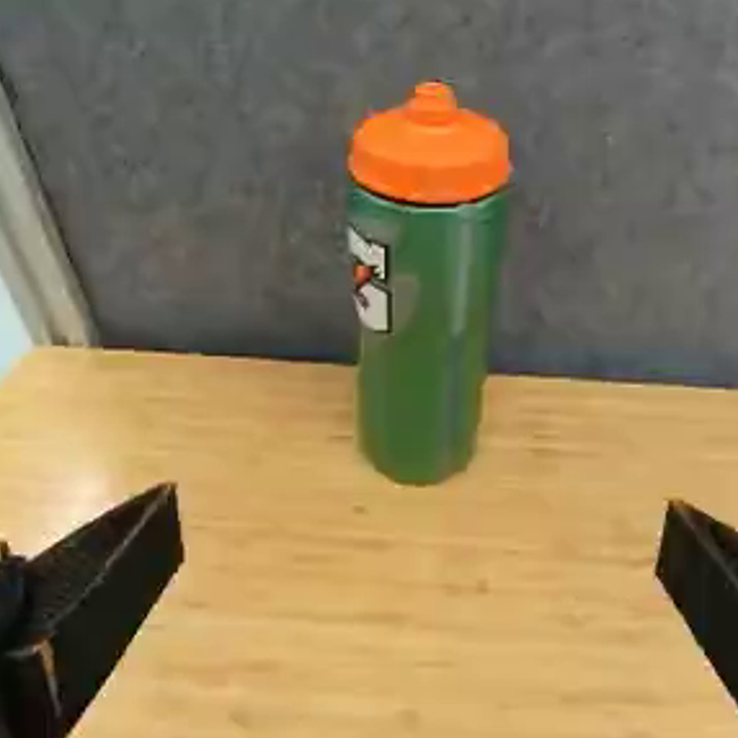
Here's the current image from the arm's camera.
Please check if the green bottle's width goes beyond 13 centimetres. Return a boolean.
false
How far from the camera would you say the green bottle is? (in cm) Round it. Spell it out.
twenty-five centimetres
